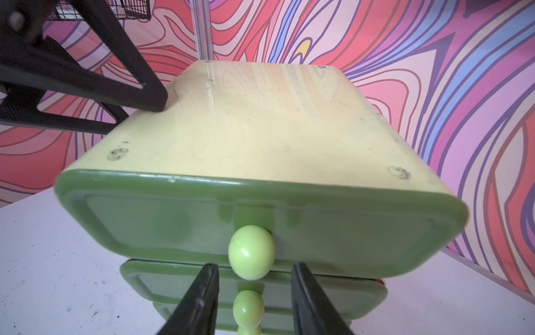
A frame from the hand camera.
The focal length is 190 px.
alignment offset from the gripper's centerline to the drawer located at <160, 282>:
68 mm to the left and 35 mm down.
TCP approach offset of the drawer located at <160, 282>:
19 mm.
